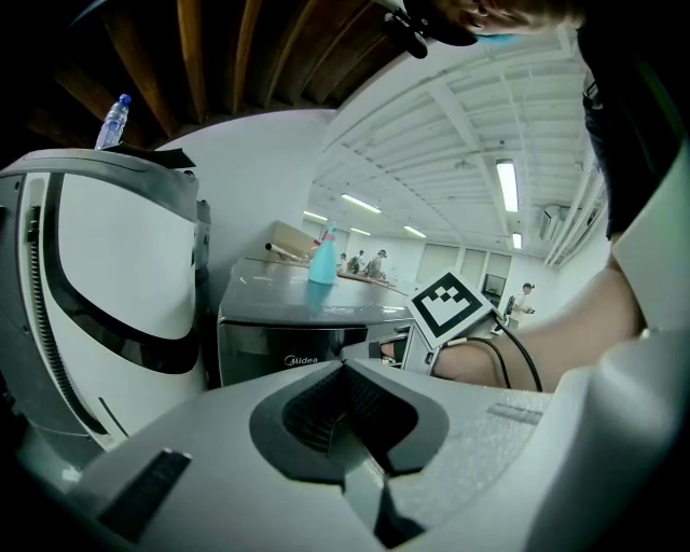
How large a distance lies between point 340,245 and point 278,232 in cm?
494.5

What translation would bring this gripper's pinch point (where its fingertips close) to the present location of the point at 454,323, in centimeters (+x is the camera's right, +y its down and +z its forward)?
(8.9, -1.1, 1.4)

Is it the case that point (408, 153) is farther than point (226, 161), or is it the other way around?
point (408, 153)

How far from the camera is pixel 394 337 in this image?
17.5 cm

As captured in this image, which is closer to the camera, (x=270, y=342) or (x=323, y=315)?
(x=270, y=342)

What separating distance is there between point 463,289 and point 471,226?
491.2cm

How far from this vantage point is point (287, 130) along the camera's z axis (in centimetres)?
123.6

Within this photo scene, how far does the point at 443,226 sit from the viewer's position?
4.248m

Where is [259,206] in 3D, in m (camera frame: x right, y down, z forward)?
(-0.786, -0.650, 1.345)

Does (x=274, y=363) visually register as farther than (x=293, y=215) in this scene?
No

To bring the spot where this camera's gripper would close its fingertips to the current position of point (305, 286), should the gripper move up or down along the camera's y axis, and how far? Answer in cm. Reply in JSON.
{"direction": "up", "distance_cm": 2.8}

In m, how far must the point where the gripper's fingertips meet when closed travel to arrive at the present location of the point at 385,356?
0.089

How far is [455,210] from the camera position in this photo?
3.133 meters

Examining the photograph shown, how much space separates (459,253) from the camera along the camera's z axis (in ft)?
16.264

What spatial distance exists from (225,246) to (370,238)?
217.40 inches

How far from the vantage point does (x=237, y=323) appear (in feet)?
0.559

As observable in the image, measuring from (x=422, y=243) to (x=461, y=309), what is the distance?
249.38 inches

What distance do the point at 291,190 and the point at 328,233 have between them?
1341 mm

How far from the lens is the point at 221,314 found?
16.9 centimetres

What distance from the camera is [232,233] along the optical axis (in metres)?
1.260

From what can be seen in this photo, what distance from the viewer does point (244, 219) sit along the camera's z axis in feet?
4.246

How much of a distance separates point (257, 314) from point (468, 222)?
15.733ft

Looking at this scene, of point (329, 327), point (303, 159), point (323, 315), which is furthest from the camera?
point (303, 159)

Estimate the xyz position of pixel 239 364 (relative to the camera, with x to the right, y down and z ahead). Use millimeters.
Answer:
(-132, 113, 171)

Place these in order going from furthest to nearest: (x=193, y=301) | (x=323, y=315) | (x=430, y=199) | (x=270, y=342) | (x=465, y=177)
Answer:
1. (x=430, y=199)
2. (x=465, y=177)
3. (x=193, y=301)
4. (x=323, y=315)
5. (x=270, y=342)

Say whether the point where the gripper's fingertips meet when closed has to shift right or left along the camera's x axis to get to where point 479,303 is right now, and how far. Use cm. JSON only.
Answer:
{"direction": "right", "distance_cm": 11.2}

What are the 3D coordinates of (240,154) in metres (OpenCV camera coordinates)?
(-0.906, -1.072, 1.089)
